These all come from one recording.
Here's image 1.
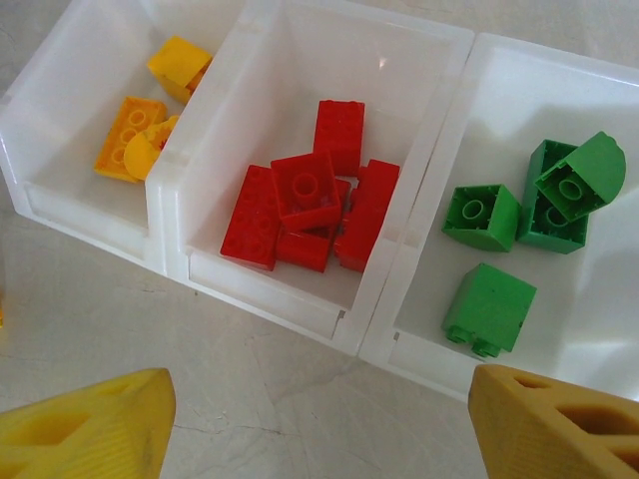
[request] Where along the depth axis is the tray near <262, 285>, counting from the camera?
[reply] 8.3 inches.
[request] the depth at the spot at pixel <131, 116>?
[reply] 11.5 inches.
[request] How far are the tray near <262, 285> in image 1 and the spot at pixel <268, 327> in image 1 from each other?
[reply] 1.9 inches.
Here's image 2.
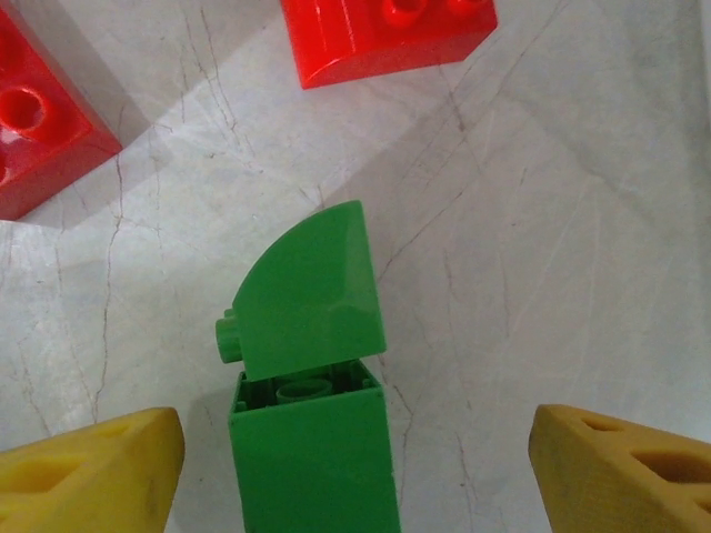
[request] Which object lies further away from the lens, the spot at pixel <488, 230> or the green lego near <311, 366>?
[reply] The spot at pixel <488, 230>.
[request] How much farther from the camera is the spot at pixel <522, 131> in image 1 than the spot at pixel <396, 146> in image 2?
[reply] 4.9 inches.
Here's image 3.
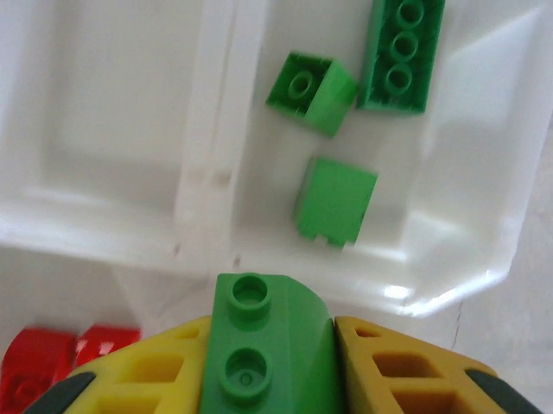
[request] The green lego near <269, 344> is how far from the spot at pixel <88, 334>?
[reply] 7.4 inches.
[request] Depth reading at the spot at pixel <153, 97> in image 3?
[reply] 7.7 inches.
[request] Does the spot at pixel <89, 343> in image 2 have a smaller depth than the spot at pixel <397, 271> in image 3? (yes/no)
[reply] Yes.
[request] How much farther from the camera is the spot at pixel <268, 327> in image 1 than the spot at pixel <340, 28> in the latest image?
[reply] 2.4 inches.
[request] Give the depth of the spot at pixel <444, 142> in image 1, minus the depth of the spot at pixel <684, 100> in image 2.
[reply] 2.1 inches.
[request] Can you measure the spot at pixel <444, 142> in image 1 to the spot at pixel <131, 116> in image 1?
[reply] 9.1 inches.
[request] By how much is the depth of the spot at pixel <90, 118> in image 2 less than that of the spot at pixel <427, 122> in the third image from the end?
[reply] 4.0 inches.
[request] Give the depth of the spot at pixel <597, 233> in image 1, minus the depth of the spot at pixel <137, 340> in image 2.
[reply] 4.8 inches.
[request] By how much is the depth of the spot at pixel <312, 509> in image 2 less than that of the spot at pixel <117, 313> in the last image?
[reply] 5.0 inches.
